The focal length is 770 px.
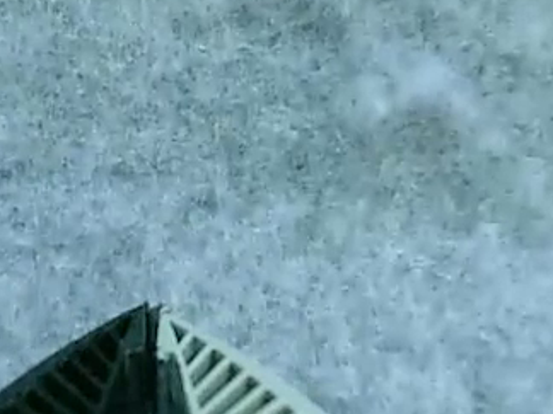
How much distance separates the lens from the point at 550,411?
138mm

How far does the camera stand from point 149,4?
0.148m

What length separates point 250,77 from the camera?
0.146 metres

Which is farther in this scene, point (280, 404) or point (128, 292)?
point (128, 292)

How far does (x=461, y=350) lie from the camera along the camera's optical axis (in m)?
0.139

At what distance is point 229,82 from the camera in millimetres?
146

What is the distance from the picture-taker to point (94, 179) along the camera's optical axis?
14.1 cm

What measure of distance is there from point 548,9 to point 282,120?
0.175 feet

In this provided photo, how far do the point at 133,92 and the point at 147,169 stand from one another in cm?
1.5

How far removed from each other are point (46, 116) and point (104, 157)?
0.014m

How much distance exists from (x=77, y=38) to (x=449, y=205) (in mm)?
76

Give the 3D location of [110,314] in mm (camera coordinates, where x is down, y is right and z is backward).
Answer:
(20, -30, -137)

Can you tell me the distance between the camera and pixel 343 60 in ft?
0.484

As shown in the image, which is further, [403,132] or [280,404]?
[403,132]

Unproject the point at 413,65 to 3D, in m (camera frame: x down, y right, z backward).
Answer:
(-0.026, 0.025, -0.147)

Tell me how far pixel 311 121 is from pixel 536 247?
0.046 meters

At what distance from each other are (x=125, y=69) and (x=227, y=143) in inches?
0.97

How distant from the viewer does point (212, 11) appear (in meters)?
0.148

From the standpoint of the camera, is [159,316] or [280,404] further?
[159,316]

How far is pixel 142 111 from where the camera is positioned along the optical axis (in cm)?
14.4

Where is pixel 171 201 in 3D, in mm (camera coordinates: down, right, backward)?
(-1, -19, -141)
